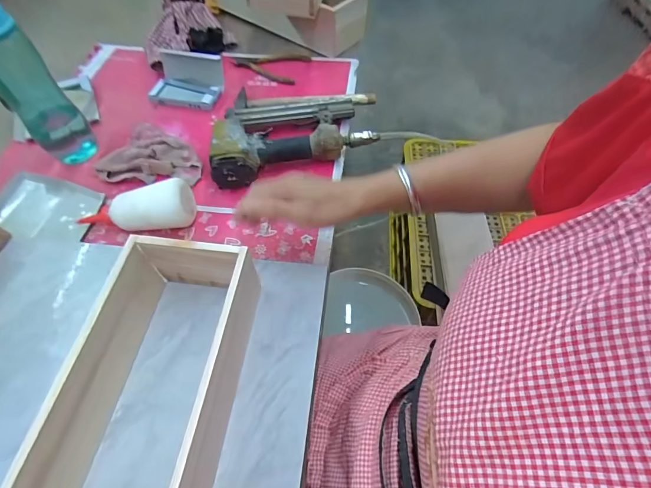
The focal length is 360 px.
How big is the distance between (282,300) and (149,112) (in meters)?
0.474

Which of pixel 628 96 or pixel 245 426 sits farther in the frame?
pixel 245 426

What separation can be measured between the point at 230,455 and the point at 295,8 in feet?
2.304

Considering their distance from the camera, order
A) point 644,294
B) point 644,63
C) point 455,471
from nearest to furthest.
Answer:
point 644,294 < point 455,471 < point 644,63

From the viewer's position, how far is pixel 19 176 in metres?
0.563

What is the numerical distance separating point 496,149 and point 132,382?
0.447m

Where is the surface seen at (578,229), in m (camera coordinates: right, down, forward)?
(0.135, -0.008, 0.193)

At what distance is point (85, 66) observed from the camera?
2.533 feet

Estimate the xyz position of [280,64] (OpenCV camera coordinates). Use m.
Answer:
(-0.089, -0.359, 0.726)

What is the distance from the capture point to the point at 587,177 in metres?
0.262

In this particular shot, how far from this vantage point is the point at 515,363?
179mm

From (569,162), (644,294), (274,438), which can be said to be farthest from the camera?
(274,438)

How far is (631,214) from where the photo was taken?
6.69 inches

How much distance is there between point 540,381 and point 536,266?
6.4 cm

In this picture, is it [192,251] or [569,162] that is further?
[192,251]

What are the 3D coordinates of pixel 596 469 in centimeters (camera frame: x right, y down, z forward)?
(10.9, 9.1, 14.6)

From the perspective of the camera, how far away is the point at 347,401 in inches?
17.44

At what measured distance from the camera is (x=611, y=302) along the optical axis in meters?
0.157

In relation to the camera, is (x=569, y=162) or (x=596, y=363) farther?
(x=569, y=162)

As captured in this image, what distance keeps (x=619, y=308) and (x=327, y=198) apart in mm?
262

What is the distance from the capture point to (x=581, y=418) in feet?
0.509

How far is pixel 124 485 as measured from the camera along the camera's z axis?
331 millimetres

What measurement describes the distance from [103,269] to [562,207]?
1.631 ft
